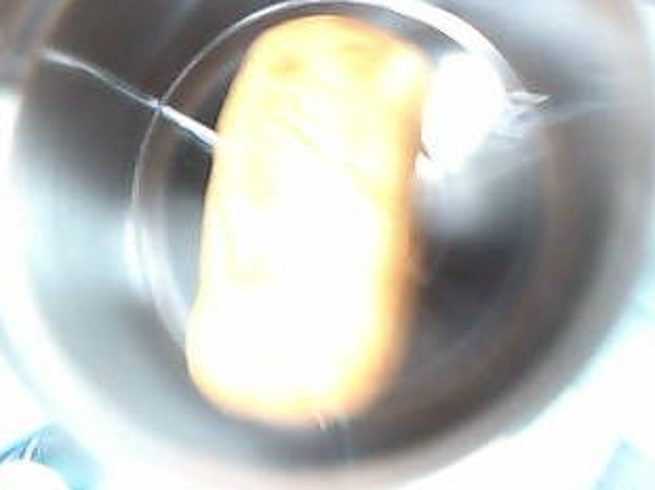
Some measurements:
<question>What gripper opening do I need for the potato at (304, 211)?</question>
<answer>Around 4.8 centimeters.</answer>
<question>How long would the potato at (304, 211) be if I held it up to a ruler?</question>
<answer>Around 9.1 centimeters.</answer>
